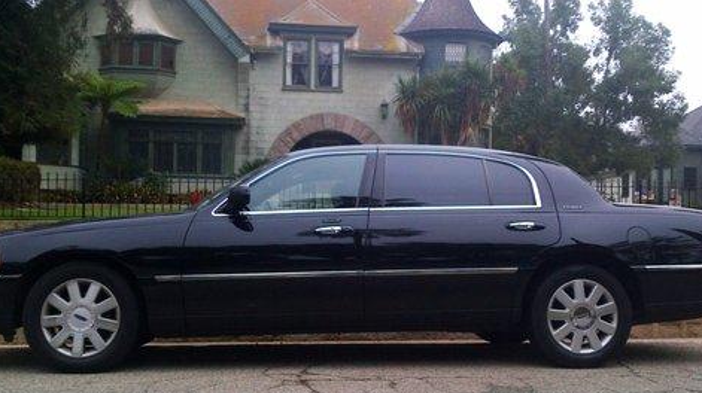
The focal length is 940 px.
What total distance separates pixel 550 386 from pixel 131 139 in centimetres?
2209

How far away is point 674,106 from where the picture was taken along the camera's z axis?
31.9m

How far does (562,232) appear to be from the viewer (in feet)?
22.0

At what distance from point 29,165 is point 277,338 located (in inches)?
498

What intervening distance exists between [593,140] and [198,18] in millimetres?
12927

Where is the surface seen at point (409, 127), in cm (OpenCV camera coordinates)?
(169, -202, 2739)

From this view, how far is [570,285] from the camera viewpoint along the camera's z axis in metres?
6.68

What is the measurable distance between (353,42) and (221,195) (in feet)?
72.2

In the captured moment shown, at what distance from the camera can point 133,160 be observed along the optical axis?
25935 mm

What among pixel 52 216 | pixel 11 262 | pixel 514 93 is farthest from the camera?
pixel 514 93

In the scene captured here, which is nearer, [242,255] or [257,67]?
[242,255]

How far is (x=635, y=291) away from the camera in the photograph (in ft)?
22.5

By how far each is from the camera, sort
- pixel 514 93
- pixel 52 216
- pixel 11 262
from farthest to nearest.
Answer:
pixel 514 93 → pixel 52 216 → pixel 11 262

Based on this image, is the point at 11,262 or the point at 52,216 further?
the point at 52,216

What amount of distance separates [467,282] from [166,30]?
2193 centimetres

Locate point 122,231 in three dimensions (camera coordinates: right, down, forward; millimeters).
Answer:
(-1557, 239, 6415)

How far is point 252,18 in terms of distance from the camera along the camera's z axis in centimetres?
2891

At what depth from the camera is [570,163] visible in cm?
2961

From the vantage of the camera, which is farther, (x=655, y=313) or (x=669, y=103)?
(x=669, y=103)

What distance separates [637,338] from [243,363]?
3.67m

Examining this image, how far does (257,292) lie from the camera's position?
21.0 feet

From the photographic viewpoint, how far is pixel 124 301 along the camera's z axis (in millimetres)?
6342

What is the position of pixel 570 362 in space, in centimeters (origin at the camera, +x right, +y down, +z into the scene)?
(156, 118, 669)
